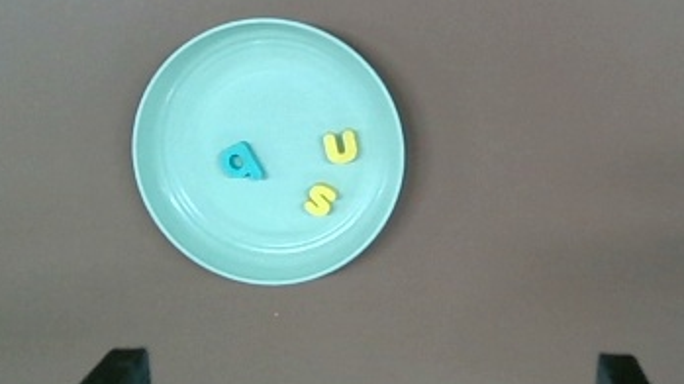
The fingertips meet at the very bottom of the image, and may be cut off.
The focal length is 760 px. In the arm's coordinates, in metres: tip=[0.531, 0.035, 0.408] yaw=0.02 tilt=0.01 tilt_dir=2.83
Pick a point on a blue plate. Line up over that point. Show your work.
Blue plate: pixel (275, 87)
Going straight down, the gripper lands at: (417, 114)
Gap right in the picture ≈ -0.106 m
Gap up in the picture ≈ 0.022 m
Picture right, in the arm's axes = (cos(yaw), sin(yaw)) = (cos(0.02), sin(0.02)) = (1.000, 0.020)
Picture up, in the arm's axes = (-sin(yaw), cos(yaw)) = (-0.020, 1.000)
Move = gap right × picture right + gap up × picture up = -0.106 × (1.000, 0.020) + 0.022 × (-0.020, 1.000) = (-0.106, 0.020) m
Target = tip + move = (0.531, 0.035) + (-0.106, 0.020) = (0.425, 0.055) m
Distance to move = √((-0.106)² + 0.020²) = 0.108 m
Lined up to begin with (within 0.02 m)? 0.108 ≥ 0.02, so no
